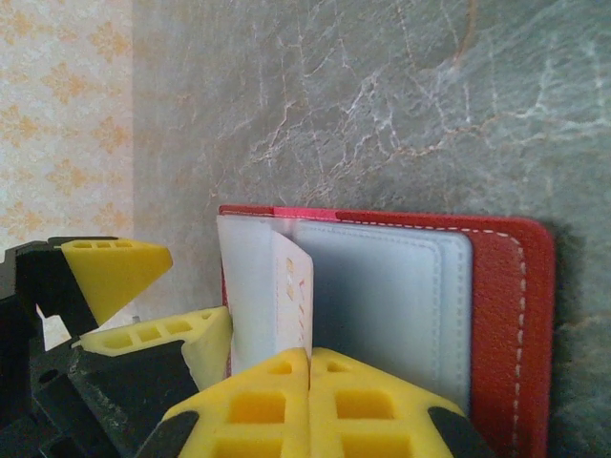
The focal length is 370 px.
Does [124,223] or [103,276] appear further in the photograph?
[124,223]

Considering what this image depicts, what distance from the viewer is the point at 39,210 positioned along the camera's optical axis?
57.5 cm

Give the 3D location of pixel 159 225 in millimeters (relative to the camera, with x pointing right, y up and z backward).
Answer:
(-159, 0, -396)

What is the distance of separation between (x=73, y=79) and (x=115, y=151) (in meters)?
0.12

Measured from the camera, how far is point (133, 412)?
0.438 ft

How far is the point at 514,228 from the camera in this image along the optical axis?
0.06 m

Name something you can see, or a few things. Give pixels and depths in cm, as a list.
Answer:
- credit card [292, 292]: 11.5 cm
- card holder [511, 315]: 6.5 cm

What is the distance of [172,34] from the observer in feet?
1.05

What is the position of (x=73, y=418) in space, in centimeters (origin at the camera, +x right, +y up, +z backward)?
(-8.0, -6.6, -12.6)

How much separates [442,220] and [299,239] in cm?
5.8

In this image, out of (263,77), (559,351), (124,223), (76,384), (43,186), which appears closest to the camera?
(559,351)

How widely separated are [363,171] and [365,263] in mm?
26

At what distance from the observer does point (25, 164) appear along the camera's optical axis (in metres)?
0.56

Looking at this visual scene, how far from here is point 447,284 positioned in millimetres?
75

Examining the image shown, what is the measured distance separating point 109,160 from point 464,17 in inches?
25.55

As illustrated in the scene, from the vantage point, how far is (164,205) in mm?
370

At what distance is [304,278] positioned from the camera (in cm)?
10.1

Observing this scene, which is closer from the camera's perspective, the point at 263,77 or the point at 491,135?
the point at 491,135
